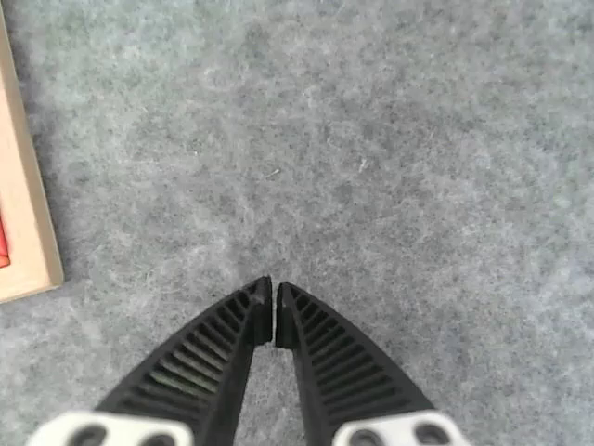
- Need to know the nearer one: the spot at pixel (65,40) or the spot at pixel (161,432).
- The spot at pixel (161,432) is closest.
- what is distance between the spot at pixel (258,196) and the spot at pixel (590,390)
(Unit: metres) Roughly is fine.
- I get 0.12 metres.
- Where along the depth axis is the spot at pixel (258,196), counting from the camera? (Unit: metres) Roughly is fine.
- Its depth is about 0.14 metres.
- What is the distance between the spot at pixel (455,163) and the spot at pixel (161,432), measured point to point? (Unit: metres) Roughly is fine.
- Just about 0.11 metres.
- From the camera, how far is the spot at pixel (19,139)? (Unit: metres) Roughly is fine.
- It's 0.13 metres away.
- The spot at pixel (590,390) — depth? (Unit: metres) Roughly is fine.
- 0.13 metres, roughly.
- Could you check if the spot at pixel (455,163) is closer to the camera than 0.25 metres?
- yes
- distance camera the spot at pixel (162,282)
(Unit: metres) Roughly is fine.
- Estimated at 0.13 metres.
